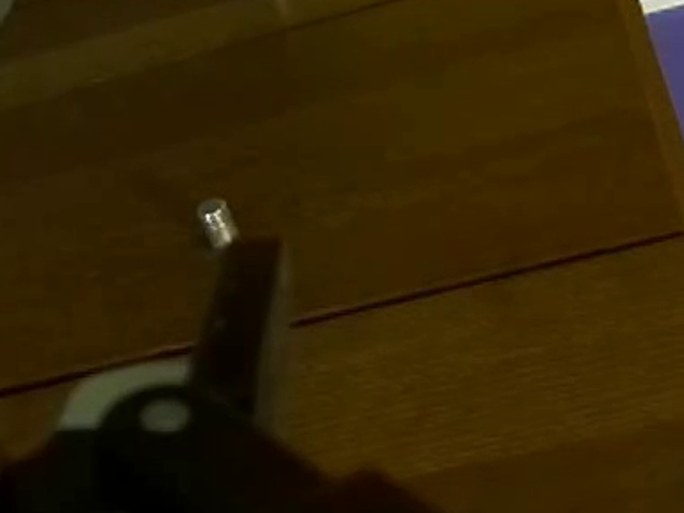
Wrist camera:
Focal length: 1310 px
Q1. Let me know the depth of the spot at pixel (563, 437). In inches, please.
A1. Close to 16 in.

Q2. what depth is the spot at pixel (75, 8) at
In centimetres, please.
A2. About 79 cm from the camera.

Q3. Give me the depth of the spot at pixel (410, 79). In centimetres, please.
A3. It's 60 cm away.

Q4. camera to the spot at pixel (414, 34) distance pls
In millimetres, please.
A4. Depth: 630 mm.

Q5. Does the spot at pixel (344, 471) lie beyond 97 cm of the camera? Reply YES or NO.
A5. NO

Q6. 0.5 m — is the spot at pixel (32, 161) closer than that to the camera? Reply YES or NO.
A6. NO

